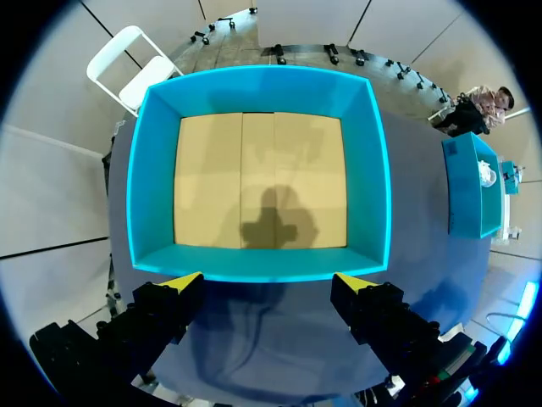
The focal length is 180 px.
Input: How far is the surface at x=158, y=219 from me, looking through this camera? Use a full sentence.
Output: The z-distance from the camera to the surface at x=158, y=219 is 28.1 cm.
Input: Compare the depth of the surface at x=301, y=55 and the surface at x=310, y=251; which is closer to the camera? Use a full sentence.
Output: Of the surface at x=301, y=55 and the surface at x=310, y=251, the lower depth value goes to the surface at x=310, y=251.
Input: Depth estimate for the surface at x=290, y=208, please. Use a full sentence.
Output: Measured from the camera, the surface at x=290, y=208 is 33.7 cm away.
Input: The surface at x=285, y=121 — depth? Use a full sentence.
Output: In camera coordinates, the surface at x=285, y=121 has a depth of 33.6 cm.
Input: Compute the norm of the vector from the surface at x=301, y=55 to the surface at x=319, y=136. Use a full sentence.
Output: Between the surface at x=301, y=55 and the surface at x=319, y=136, the distance is 146.6 cm.
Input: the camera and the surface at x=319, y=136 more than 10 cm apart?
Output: yep
